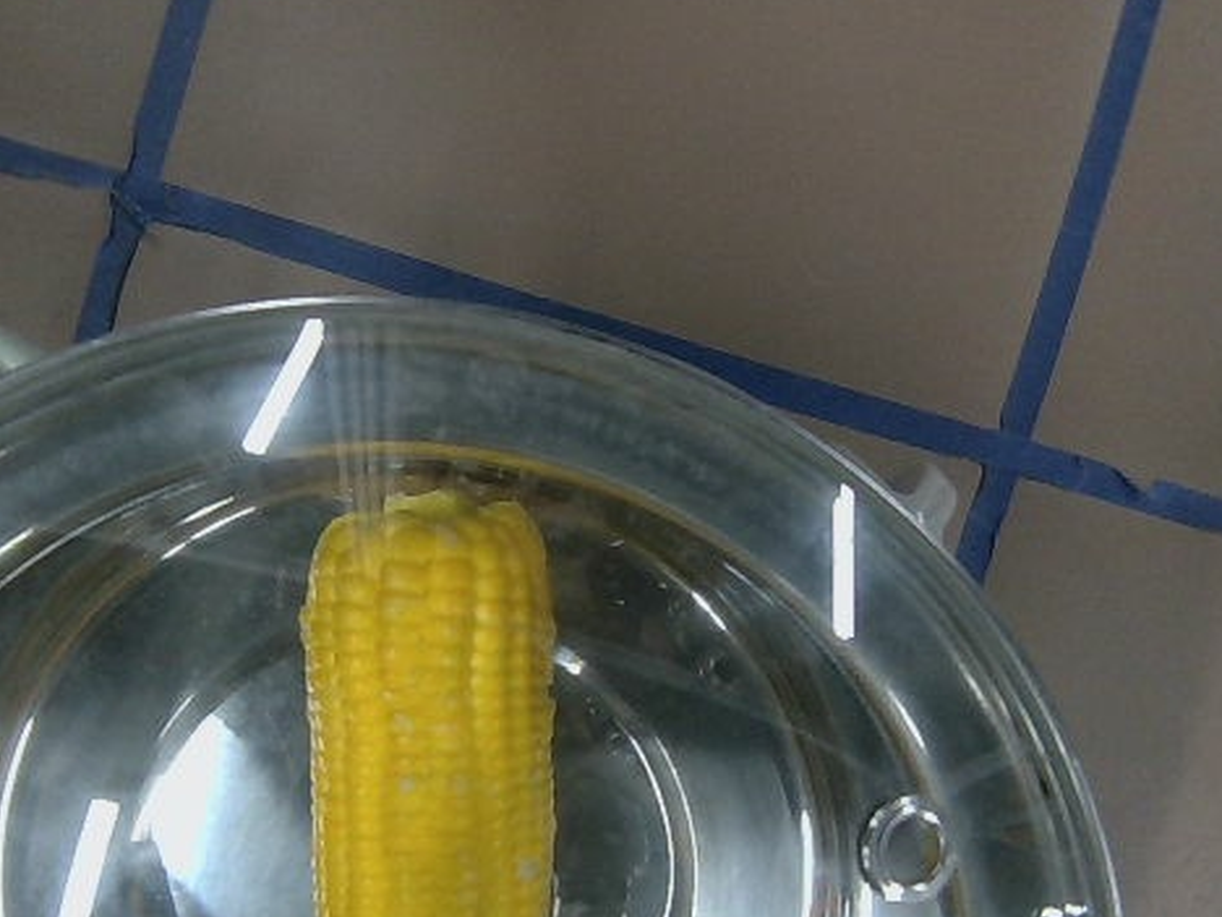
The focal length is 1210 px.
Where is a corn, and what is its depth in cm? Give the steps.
Pixel: (426, 615)
Edge pixels: (314, 748), (549, 748)
Apparent span = 549 - 314 = 235 px
True span: about 4.6 cm
Distance from the camera = focal length * true span / apparent span = 1210 * 4.6 / 235 = 23.7 cm
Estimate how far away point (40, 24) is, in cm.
30.4
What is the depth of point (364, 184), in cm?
31.1
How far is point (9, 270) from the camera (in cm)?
30.9
